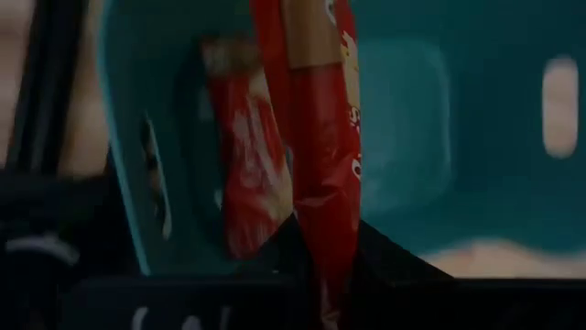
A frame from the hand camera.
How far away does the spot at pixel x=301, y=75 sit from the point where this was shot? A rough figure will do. 6 centimeters
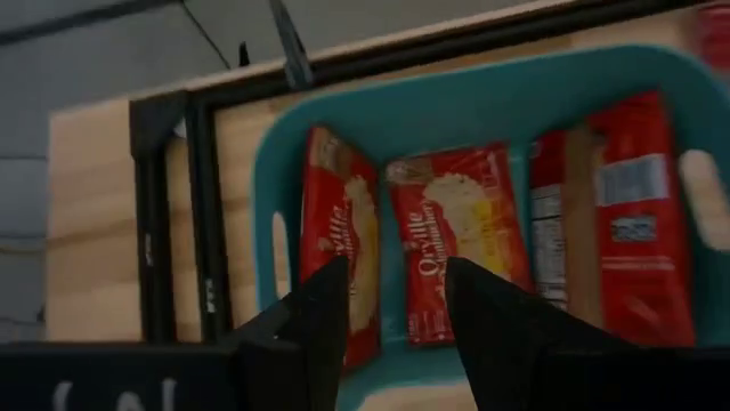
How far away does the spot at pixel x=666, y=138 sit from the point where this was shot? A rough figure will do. 23 centimeters
